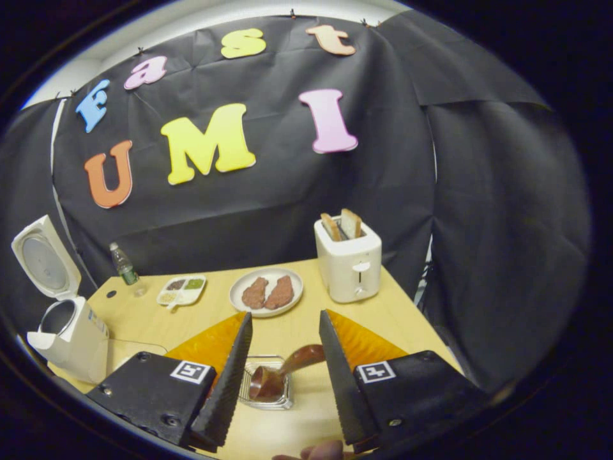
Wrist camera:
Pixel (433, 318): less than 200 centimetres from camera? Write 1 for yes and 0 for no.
1
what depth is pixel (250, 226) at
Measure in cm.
Approx. 74.5 centimetres.
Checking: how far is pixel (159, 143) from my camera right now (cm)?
Approx. 58.8 centimetres.
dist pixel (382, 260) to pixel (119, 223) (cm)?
Approx. 119.5 centimetres.
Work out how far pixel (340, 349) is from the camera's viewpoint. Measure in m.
Approx. 0.089 metres.
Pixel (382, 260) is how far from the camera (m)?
Approx. 0.859 metres.
